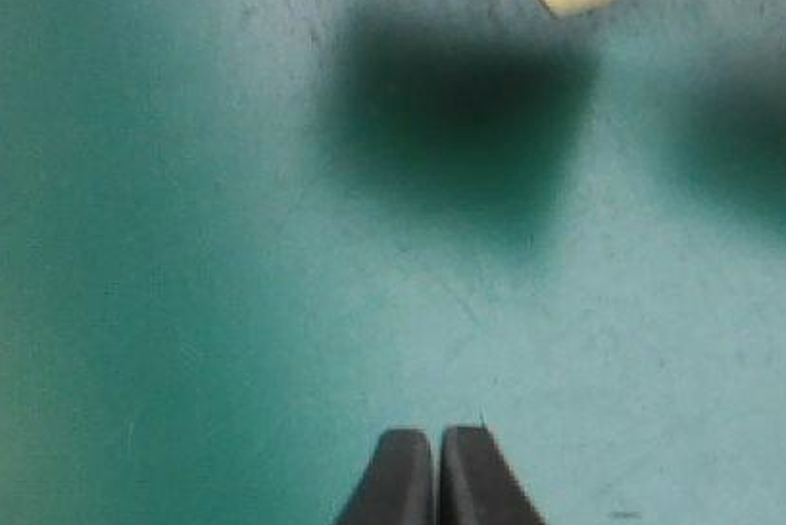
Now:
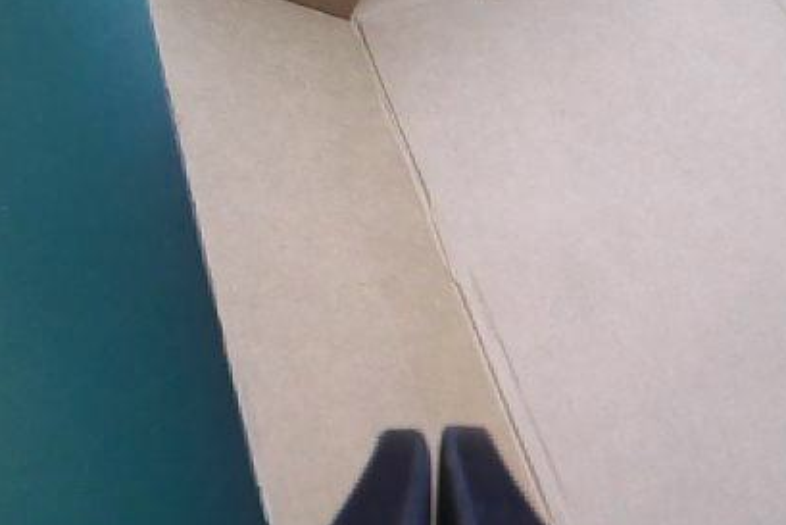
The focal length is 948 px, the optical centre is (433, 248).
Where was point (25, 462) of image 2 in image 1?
[71, 424]
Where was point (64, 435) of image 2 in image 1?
[108, 397]
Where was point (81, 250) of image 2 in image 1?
[120, 219]
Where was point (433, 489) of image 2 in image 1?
on the gripper
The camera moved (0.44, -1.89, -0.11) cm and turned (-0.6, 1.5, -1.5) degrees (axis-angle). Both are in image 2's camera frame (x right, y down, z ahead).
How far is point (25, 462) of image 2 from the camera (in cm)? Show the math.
Same point in image 1: (71, 424)
Lens distortion: small
Corrected for the turn = (71, 424) rotated by (0.6, -1.5, 1.5) degrees = (39, 406)
Shift in y = 406 - 462 = -56 px
Pixels from centre = 406 - 248 = 158 px
Depth = (focal length × move down - pixels from centre × move ahead) / shift = (948 × (-1.89) - 158 × (-0.11)) / (-56) = (-1791.72 - (-17.38)) / (-56) = -1774.34 / (-56) = 31.7 cm
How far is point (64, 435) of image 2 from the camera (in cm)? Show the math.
Same point in image 1: (108, 397)
Lens distortion: small
Corrected for the turn = (108, 397) rotated by (0.6, -1.5, 1.5) degrees = (77, 379)
Shift in y = 379 - 435 = -56 px
Pixels from centre = 379 - 248 = 131 px
Depth = (focal length × move down - pixels from centre × move ahead) / shift = (948 × (-1.89) - 131 × (-0.11)) / (-56) = (-1791.72 - (-14.41)) / (-56) = -1777.31 / (-56) = 31.7 cm
